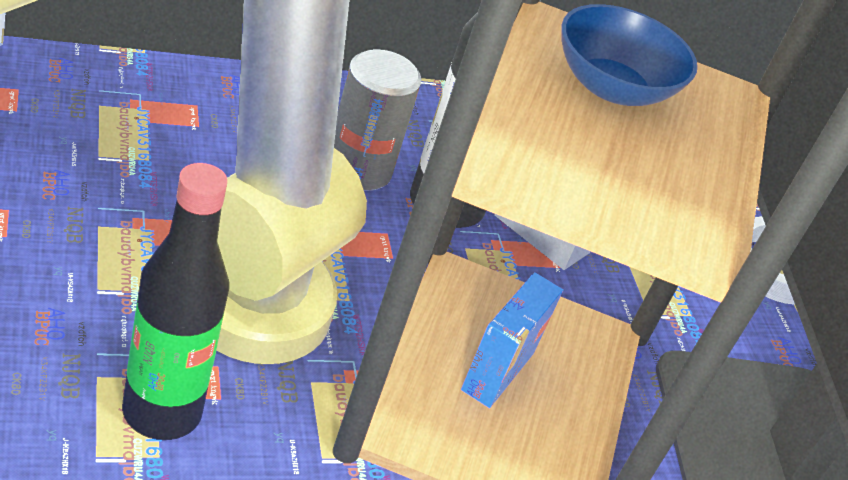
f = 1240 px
Where along the depth axis is the bowl near (626, 55), counting from the camera? Answer in a sentence. Answer: By my estimate, the bowl near (626, 55) is 91.0 cm from the camera.
Can you tell me which is farther away, the can near (376, 114) or the bottle near (179, 313)? Answer in a sentence. Answer: Looking at the can near (376, 114) and the bottle near (179, 313), the one further back is the can.
Give me the range from the camera to the point at (462, 392). Answer in a sentence. Answer: Relative to the camera, the point at (462, 392) sits at a depth of 100.8 cm.
For this photo, is the point at (15, 56) or the box near (511, 339) closer to the camera? Answer in a sentence. Answer: The nearer to the camera, of the point at (15, 56) and the box near (511, 339), is the box near (511, 339).
